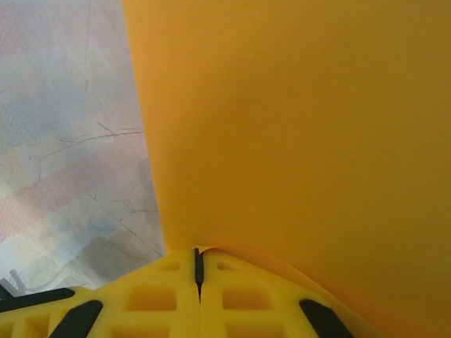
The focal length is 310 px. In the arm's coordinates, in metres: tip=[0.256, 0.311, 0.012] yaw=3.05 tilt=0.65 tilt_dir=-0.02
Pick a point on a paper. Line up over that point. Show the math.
Paper: pixel (294, 102)
Spot straight below the gripper: (204, 261)
Gap right in the picture ≈ 0.021 m
Gap up in the picture ≈ 0.056 m
Picture right, in the arm's axes = (cos(yaw), sin(yaw)) = (cos(3.05), sin(3.05)) = (-0.996, 0.091)
Picture up, in the arm's axes = (-sin(yaw), cos(yaw)) = (-0.091, -0.996)
Move = gap right · picture right + gap up · picture up = 0.021 · (-0.996, 0.091) + 0.056 · (-0.091, -0.996) = (-0.026, -0.054) m
Target = tip + move = (0.256, 0.311) + (-0.026, -0.054) = (0.230, 0.257) m
Distance to move = √((-0.026)² + (-0.054)²) = 0.060 m
Lined up already (within 0.02 m)? 0.060 ≥ 0.02, so no
